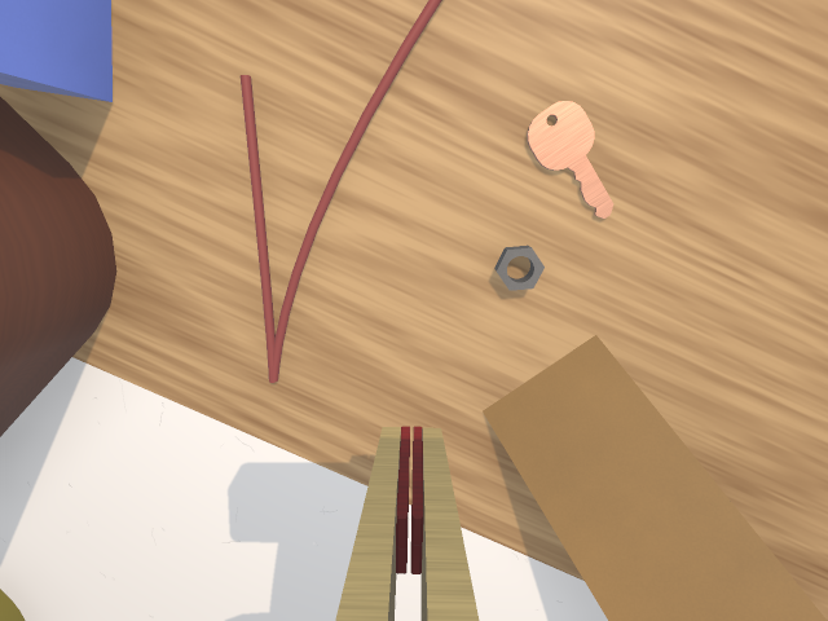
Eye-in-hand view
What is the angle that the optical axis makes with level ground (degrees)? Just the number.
75
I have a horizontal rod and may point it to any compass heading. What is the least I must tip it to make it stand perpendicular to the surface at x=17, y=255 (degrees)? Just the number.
0
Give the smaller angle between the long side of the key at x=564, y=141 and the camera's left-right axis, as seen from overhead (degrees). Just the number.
56
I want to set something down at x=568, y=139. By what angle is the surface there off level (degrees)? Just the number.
0
